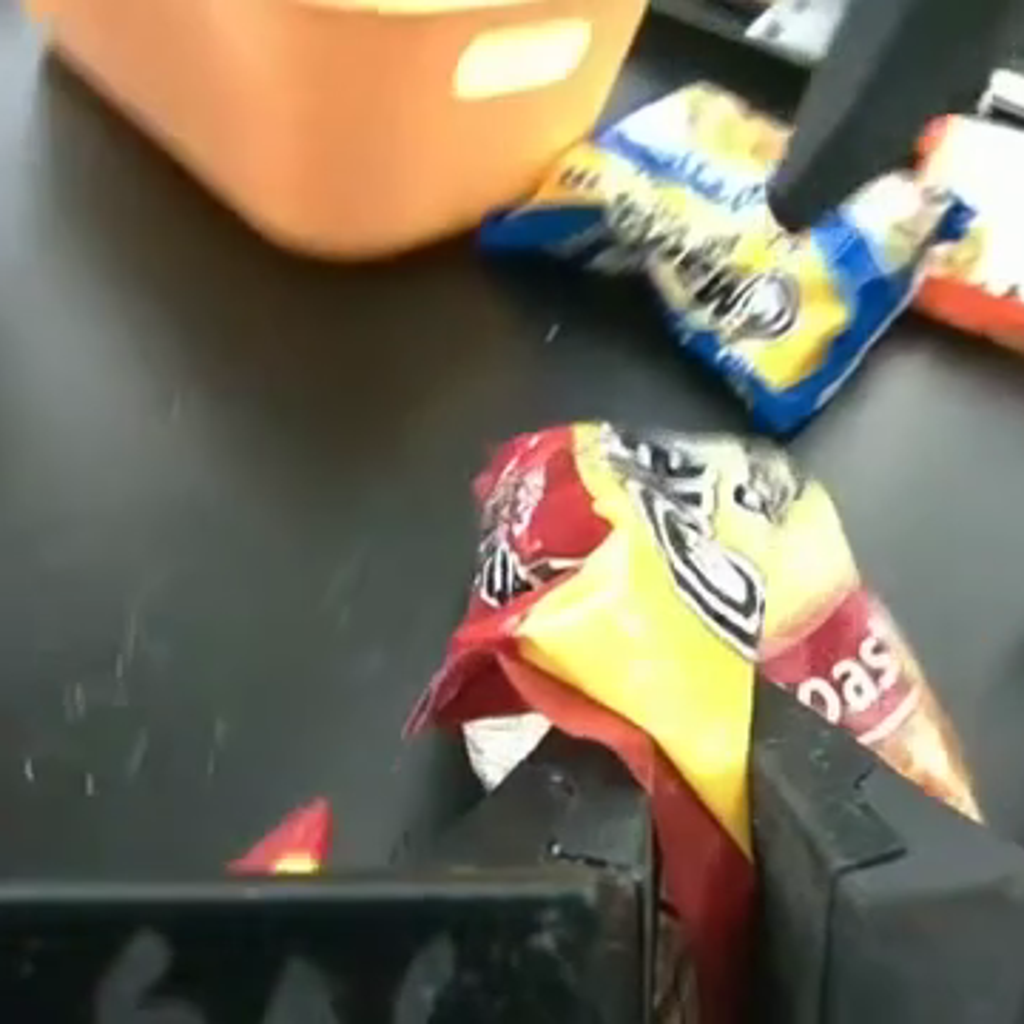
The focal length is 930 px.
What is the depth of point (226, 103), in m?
0.234
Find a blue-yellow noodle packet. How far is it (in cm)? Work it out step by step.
Pixel: (649, 200)
Edges: (591, 140), (883, 328)
Size in pixels = √((883 − 591)² + (328 − 140)²) = 347 px
Physical size ≈ 10.9 cm
Distance from the camera = focal length × physical size / size in pixels = 930 × 10.9 / 347 = 29.2 cm
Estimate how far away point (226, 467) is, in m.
0.208
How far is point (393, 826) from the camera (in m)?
0.163
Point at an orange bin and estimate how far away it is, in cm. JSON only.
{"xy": [371, 118], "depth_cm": 22.8}
